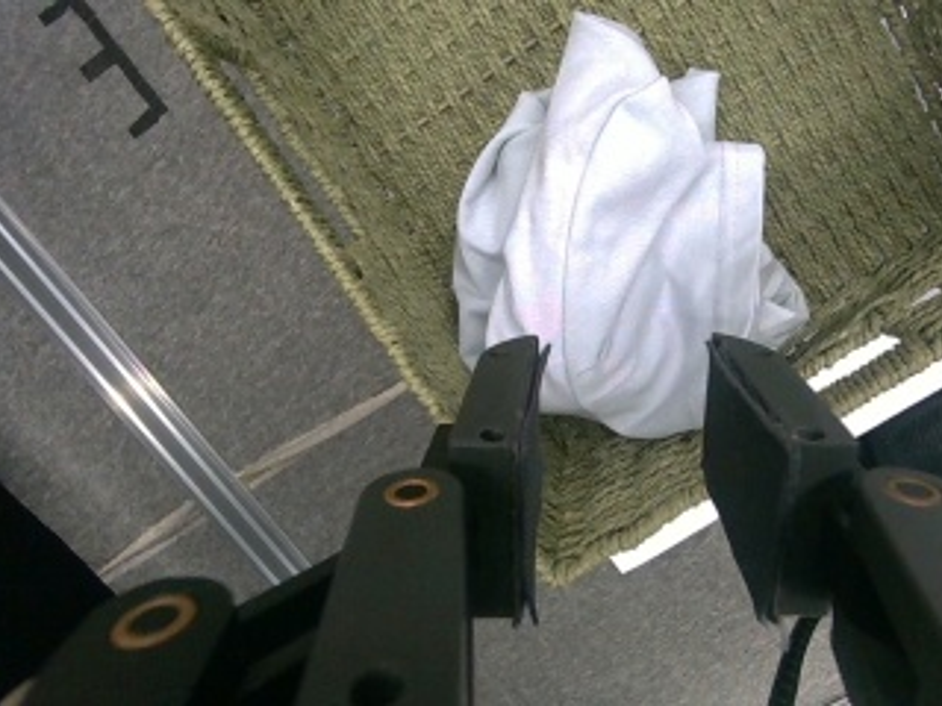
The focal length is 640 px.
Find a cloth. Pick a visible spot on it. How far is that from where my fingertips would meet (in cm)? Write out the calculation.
Where the fingertips would meet: pixel (614, 395), depth ≈ 11.4 cm
Cloth: pixel (622, 219), depth ≈ 25.0 cm
Forward = object depth − fingertip depth = 25.0 − 11.4 = 13.6 cm
Right of the fingertips ≈ 1.5 cm
Down from the fingertips ≈ -6.0 cm
Total distance = √(forward² + right² + down²) = √(13.6² + 1.5² + (-6.0)²) = 14.9 cm
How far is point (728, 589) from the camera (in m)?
1.158
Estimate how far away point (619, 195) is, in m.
0.245
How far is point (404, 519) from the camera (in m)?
0.064
